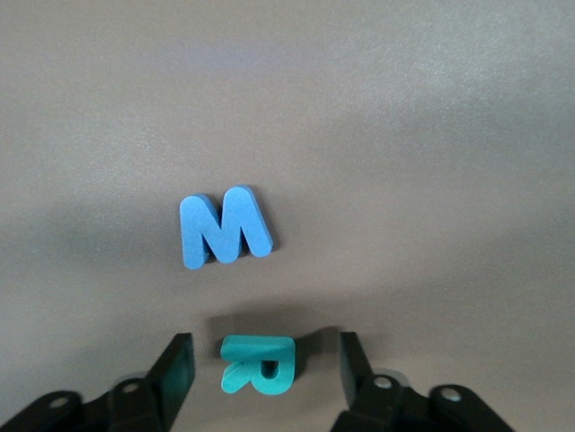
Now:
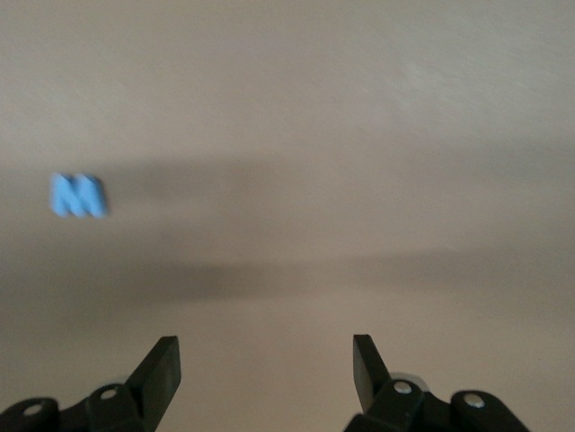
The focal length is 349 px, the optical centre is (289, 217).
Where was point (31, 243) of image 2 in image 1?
[146, 327]
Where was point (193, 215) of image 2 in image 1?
[435, 216]
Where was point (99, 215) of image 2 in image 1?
[263, 252]
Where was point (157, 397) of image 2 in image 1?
on the gripper
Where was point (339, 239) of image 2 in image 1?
out of view
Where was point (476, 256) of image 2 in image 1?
out of view
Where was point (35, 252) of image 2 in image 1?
[154, 342]
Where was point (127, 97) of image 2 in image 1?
[291, 20]
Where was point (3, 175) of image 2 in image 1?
[85, 216]
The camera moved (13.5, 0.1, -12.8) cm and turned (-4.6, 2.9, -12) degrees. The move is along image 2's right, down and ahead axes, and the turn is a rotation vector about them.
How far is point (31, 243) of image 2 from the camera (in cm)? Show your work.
In image 1: (146, 327)
Lens distortion: small
With the camera's turn undone = (146, 327) rotated by (4.6, -2.9, 12) degrees = (111, 265)
Parallax in x = 111 - 31 = 80 px
Pixels from centre = 111 - 289 = -178 px
Depth = (focal length · move right - pixels from centre · move ahead) / parallax = (349 · 13.5 - (-178) · (-12.8)) / 80 = (4711.5 - 2278.4) / 80 = 2433.1 / 80 = 30.4 cm
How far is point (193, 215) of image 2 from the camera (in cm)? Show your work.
In image 1: (435, 216)
Lens distortion: small
With the camera's turn undone = (435, 216) rotated by (4.6, -2.9, 12) degrees = (415, 216)
Parallax in x = 415 - 193 = 222 px
Pixels from centre = 415 - 289 = 126 px
Depth = (focal length · move right - pixels from centre · move ahead) / parallax = (349 · 13.5 - 126 · (-12.8)) / 222 = (4711.5 - (-1612.8)) / 222 = 6324.3 / 222 = 28.5 cm
